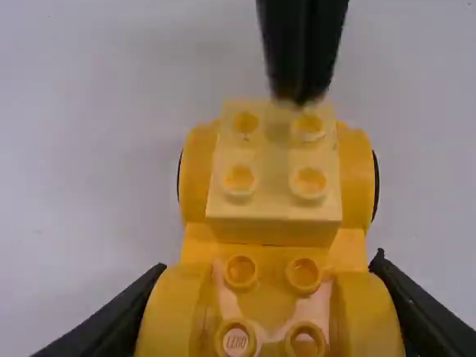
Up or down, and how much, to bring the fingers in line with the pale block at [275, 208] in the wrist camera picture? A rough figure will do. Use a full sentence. In the tool frame, the up-or-down offset from the tool line to the pale block at [275, 208] is 0.03m up.
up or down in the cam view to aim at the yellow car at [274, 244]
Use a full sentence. To be aimed dead at the yellow car at [274, 244], I should move in my camera view up.
